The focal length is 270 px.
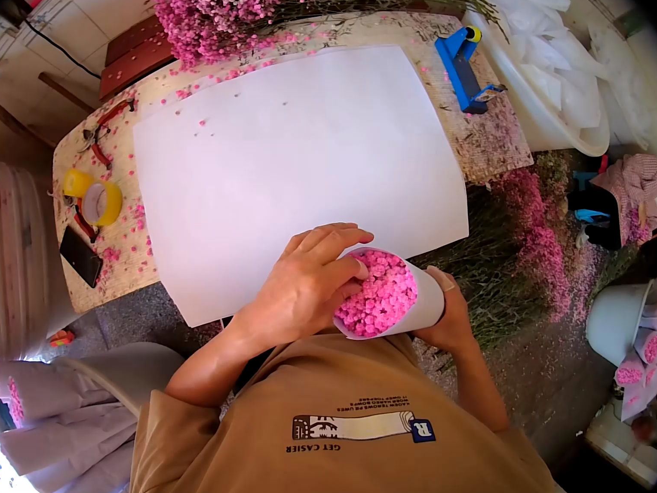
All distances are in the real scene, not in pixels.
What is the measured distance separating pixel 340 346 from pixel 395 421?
14.9 cm

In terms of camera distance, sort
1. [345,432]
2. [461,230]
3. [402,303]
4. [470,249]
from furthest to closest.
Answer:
[470,249] > [461,230] > [402,303] > [345,432]

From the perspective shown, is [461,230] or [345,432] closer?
[345,432]

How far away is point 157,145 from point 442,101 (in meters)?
0.593

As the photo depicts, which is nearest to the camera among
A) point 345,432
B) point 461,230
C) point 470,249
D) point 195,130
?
point 345,432

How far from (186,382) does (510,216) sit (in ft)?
4.278

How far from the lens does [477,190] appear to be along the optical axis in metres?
1.016

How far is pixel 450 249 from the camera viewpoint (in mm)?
1048

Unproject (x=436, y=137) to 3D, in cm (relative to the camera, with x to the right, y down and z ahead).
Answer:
(21.5, -21.7, 46.3)

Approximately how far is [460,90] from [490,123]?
0.111 meters

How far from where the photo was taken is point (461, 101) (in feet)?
1.531

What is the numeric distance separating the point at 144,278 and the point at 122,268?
0.067m

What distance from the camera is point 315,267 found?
0.822ft

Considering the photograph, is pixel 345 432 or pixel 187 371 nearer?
pixel 345 432

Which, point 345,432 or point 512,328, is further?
point 512,328

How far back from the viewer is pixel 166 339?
1046 mm

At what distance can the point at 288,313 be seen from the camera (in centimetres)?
24.2

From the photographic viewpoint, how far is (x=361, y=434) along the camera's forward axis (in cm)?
20.1

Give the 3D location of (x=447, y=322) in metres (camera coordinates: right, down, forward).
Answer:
(0.191, 0.120, 0.381)

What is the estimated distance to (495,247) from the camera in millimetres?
1046

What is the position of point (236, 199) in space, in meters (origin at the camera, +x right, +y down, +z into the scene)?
(-0.157, -0.081, 0.428)

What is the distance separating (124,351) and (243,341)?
3.206 ft

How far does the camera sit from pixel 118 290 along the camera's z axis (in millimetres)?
423
